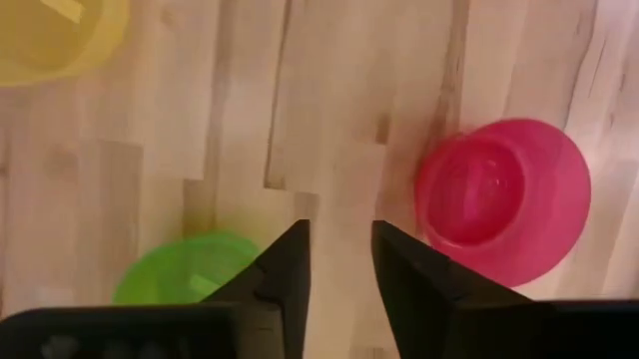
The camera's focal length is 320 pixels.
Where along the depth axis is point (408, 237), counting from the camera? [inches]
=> 3.6 inches.
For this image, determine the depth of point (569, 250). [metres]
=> Estimated at 0.270 metres.
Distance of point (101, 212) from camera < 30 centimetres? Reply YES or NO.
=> YES.
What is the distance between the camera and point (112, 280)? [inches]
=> It's roughly 9.8 inches from the lens.
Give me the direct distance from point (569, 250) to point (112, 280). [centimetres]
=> Around 37.1 centimetres, point to point.
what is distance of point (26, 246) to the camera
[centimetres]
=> Roughly 23.5 centimetres.
